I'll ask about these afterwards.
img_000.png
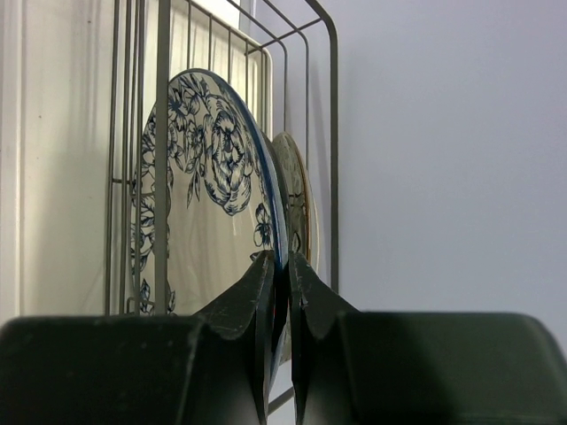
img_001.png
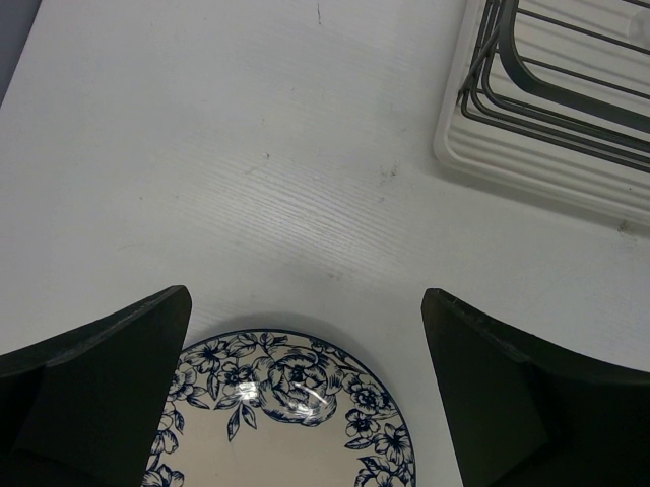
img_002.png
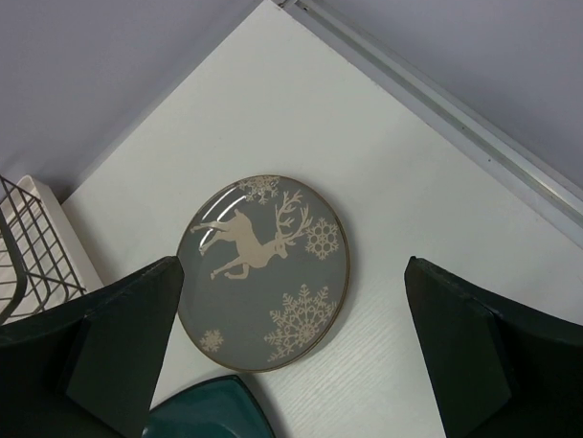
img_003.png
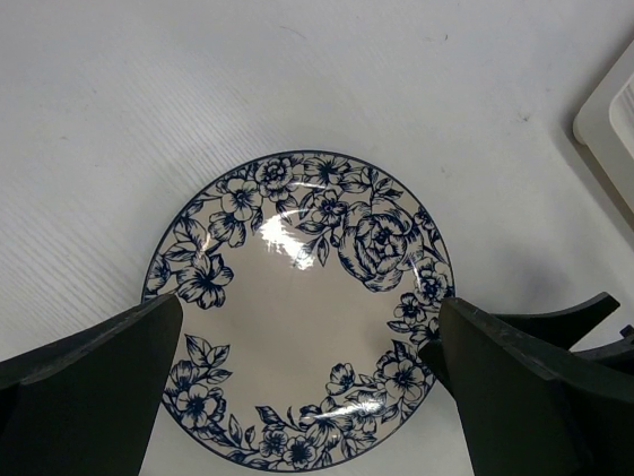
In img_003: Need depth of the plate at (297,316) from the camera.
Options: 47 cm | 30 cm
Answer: 30 cm
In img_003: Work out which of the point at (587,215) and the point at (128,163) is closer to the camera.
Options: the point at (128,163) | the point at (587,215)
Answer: the point at (128,163)
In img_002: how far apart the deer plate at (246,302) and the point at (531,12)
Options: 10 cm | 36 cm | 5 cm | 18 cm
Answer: 36 cm
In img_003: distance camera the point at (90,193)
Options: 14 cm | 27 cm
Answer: 27 cm
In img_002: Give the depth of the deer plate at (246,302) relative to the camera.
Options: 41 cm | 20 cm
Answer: 41 cm
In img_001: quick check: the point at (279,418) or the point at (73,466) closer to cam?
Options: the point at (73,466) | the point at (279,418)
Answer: the point at (73,466)
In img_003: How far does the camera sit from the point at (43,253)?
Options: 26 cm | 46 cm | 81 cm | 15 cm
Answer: 26 cm
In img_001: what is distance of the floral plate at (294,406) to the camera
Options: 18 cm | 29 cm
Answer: 29 cm
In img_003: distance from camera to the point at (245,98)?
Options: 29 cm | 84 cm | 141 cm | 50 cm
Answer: 29 cm
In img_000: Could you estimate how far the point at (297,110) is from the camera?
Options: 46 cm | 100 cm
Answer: 46 cm
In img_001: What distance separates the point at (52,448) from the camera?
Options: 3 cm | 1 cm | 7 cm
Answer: 7 cm
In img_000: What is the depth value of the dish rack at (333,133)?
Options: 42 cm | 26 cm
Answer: 42 cm
